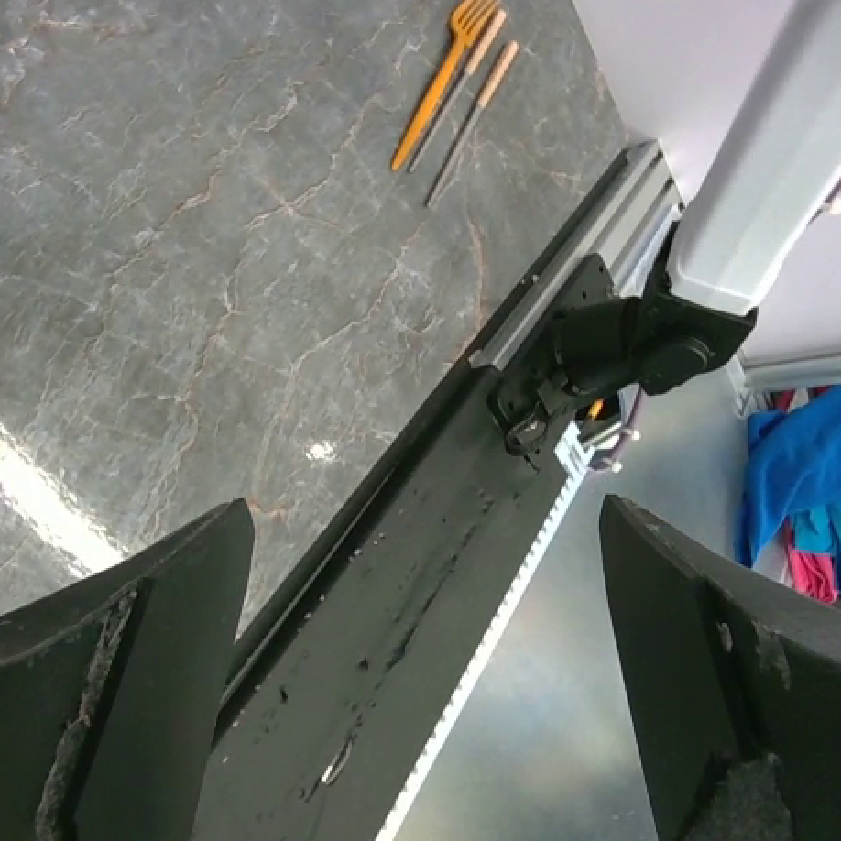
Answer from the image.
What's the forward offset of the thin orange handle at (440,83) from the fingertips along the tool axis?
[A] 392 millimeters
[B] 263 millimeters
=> A
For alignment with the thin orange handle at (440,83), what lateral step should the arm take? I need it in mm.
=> Right by 8 millimeters.
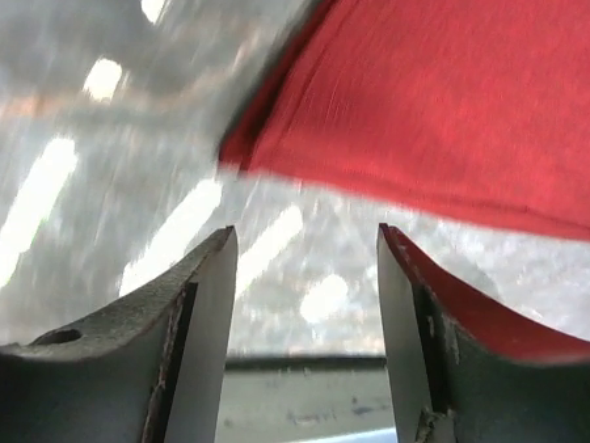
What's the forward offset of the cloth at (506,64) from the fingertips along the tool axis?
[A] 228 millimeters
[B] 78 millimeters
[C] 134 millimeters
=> B
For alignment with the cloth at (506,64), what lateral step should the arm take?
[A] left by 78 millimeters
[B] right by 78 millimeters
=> B
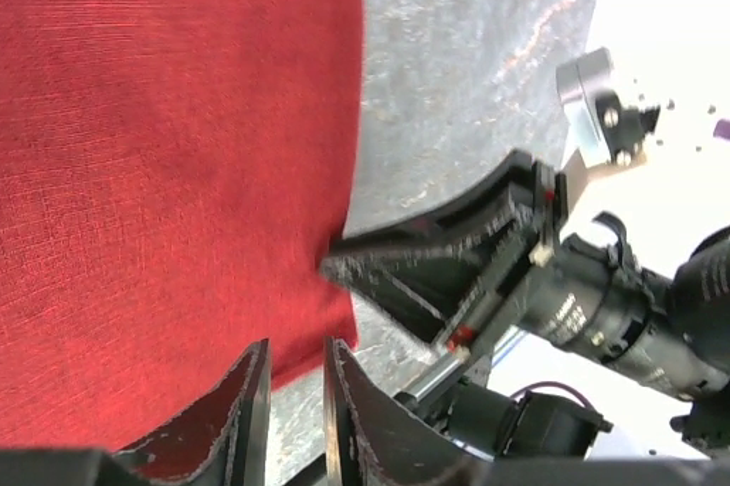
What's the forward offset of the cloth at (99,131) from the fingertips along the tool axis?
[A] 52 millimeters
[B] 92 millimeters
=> B
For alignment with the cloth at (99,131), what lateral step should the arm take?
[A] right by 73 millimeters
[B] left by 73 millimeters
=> B
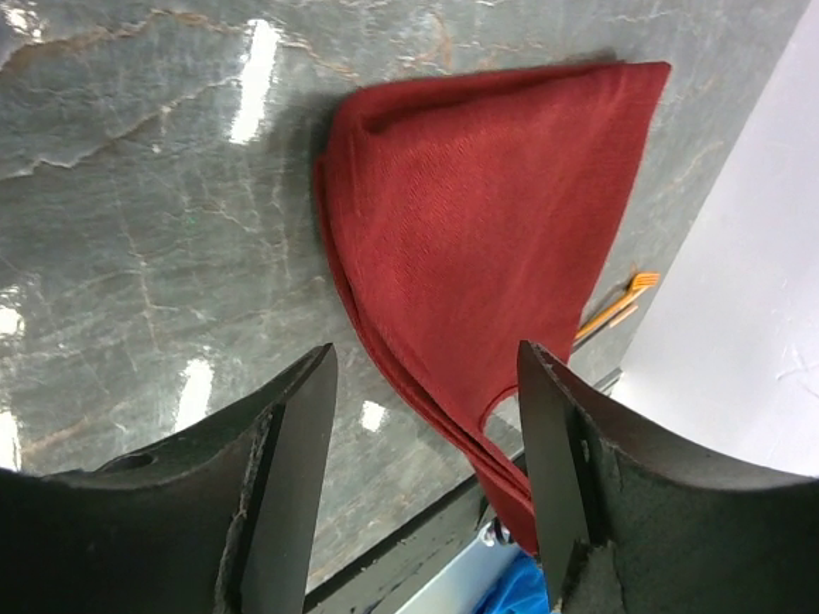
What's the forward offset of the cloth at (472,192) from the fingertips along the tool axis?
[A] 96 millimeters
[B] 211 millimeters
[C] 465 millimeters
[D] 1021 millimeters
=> A
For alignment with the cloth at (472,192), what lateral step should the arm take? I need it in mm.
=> Right by 19 millimeters.
